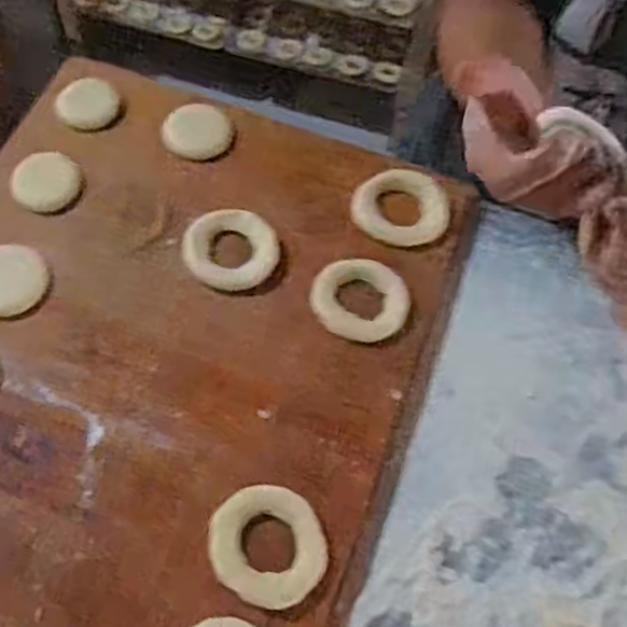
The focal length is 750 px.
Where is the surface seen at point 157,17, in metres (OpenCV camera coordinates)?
(-0.405, -0.771, 1.888)

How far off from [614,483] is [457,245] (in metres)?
0.225

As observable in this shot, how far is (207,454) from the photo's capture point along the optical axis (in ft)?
1.841

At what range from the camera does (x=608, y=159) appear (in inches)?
18.32

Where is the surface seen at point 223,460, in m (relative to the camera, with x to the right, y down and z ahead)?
(-0.068, 0.109, 0.561)

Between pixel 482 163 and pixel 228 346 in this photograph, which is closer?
pixel 482 163

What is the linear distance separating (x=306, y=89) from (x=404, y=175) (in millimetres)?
1249

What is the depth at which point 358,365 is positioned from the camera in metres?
0.615

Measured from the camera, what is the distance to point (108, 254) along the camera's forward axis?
0.634 m

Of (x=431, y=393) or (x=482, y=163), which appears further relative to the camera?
(x=431, y=393)

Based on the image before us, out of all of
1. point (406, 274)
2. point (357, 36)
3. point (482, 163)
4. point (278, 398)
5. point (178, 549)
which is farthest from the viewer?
point (357, 36)

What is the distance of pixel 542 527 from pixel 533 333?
166 mm

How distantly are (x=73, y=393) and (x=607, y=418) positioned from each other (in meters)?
0.422

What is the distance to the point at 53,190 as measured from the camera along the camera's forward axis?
0.656 m

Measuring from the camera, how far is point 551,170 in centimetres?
42.2

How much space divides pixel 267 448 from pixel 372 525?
3.68 inches

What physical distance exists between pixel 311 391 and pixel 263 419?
0.046 m

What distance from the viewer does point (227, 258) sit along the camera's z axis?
2.104 ft

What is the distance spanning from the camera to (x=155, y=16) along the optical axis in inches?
74.26

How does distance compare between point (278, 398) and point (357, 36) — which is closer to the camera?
point (278, 398)

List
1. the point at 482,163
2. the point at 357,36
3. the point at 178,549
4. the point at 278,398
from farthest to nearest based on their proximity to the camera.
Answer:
1. the point at 357,36
2. the point at 278,398
3. the point at 178,549
4. the point at 482,163

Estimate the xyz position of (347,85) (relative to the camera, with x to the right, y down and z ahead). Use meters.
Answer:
(0.078, -0.554, 1.830)

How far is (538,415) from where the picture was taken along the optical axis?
64.0cm
